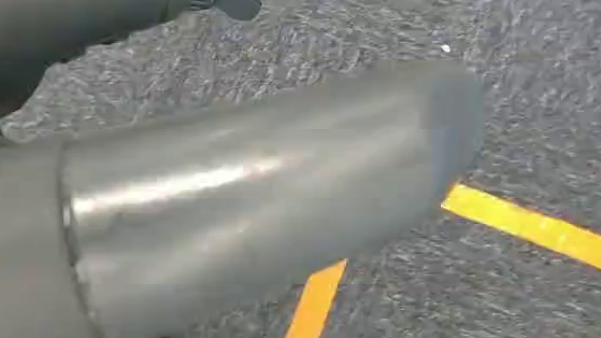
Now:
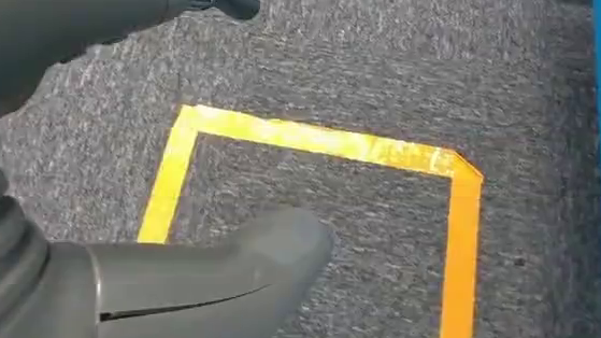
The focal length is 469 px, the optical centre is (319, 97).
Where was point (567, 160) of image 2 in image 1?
out of view
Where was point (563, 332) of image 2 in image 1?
out of view
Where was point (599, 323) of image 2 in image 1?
out of view
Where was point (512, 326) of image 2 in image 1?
out of view
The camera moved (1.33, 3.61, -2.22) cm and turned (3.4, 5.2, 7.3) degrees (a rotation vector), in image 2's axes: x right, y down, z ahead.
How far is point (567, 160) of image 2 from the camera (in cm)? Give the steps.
Match in image 1: out of view, so can't triangulate
Estimated depth ≈ 66.9 cm
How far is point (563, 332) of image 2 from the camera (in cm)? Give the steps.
Match in image 1: out of view, so can't triangulate
Estimated depth ≈ 59.0 cm
